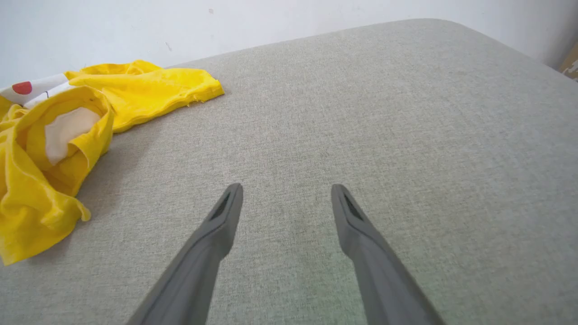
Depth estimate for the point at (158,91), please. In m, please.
Around 0.248 meters
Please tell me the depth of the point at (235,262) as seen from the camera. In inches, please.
Around 5.2 inches
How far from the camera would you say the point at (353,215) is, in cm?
Around 9.0 centimeters
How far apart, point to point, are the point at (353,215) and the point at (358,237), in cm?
Around 1.1 centimeters
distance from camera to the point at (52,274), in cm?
Around 14.3 centimeters
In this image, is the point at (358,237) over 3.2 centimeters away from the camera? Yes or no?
Yes
